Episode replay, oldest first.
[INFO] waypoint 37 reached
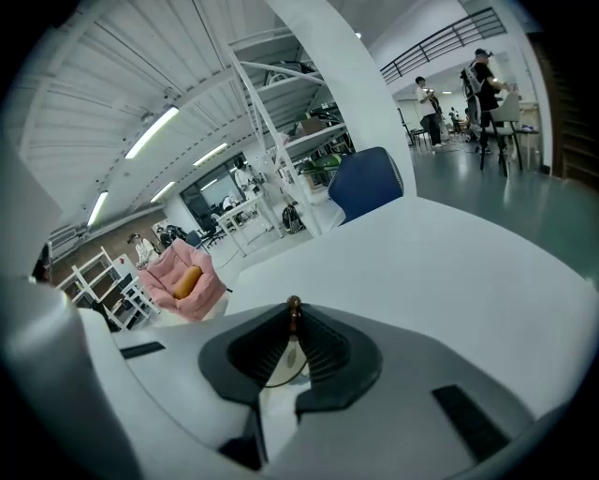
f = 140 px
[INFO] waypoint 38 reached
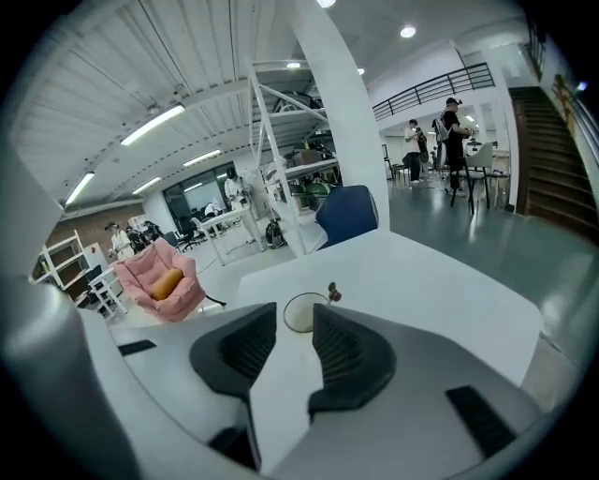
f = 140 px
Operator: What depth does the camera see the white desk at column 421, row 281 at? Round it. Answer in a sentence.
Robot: The range from the camera to the white desk at column 421, row 281 is 1 foot.
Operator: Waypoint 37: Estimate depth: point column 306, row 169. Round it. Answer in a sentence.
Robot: Point column 306, row 169 is at a depth of 5 feet.
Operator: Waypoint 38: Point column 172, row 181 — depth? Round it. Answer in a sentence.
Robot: Seen from the camera, point column 172, row 181 lies at a depth of 13 feet.
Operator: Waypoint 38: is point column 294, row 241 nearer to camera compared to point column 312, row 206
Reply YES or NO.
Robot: NO
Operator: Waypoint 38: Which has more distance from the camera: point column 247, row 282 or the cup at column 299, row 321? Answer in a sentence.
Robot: Of the cup at column 299, row 321 and point column 247, row 282, the more distant from the viewpoint is point column 247, row 282.
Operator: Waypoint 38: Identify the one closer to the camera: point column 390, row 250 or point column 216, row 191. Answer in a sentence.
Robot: Between point column 390, row 250 and point column 216, row 191, the lens is nearest to point column 390, row 250.
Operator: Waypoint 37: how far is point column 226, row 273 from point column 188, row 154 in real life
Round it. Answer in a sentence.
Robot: The direct distance between point column 188, row 154 and point column 226, row 273 works out to 13 feet.
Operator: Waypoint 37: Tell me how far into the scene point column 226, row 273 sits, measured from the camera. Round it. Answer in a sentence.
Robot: The camera sees point column 226, row 273 at a depth of 7 feet.
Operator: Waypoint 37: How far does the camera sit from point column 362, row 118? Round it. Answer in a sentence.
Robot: The depth of point column 362, row 118 is 2 feet.
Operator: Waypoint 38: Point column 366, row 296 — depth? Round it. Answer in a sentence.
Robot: The z-distance from the camera to point column 366, row 296 is 1 foot.
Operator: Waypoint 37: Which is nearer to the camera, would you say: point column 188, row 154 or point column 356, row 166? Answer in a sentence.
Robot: For point column 188, row 154 versus point column 356, row 166, closer to the camera is point column 356, row 166.
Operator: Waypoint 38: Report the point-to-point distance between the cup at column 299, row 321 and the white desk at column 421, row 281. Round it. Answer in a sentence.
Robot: In the real scene, the cup at column 299, row 321 and the white desk at column 421, row 281 are separated by 1 foot, point to point.
